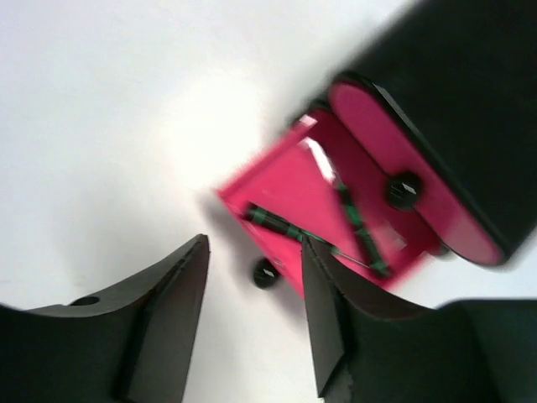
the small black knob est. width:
0.9 in.
